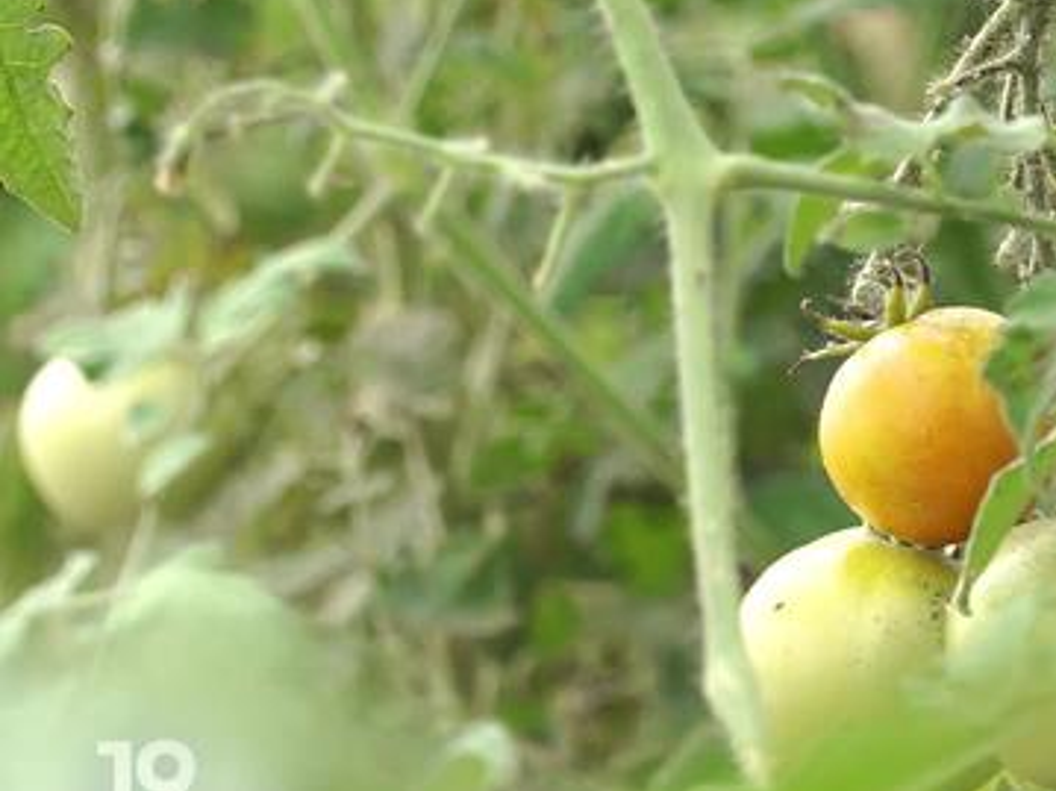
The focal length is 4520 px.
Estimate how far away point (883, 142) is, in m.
0.903
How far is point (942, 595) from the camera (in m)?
1.014
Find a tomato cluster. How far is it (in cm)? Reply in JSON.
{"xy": [904, 571], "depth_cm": 101.8}
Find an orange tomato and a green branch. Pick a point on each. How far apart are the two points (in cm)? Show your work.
Orange tomato: pixel (919, 427), depth ≈ 101.7 cm
Green branch: pixel (395, 139), depth ≈ 105.5 cm
Difference in the image plane ≈ 14.0 cm
Depth difference = 105.5 - 101.7 = 3.8 cm
Distance = sqrt(difference in the image plane^2 + depth difference^2) = sqrt(14.0^2 + 3.8^2) = 14.5 cm
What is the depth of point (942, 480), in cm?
102.1
